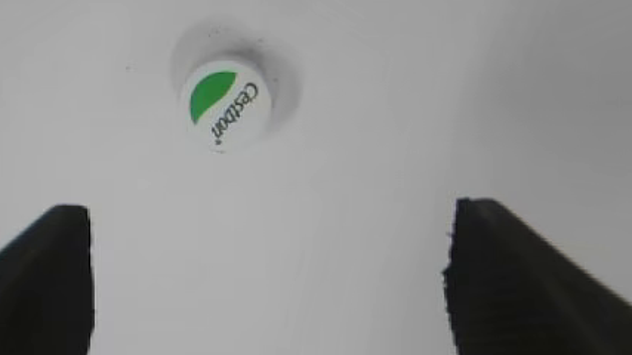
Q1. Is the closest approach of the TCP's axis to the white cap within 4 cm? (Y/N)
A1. Y

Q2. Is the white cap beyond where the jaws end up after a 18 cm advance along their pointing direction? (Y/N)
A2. N

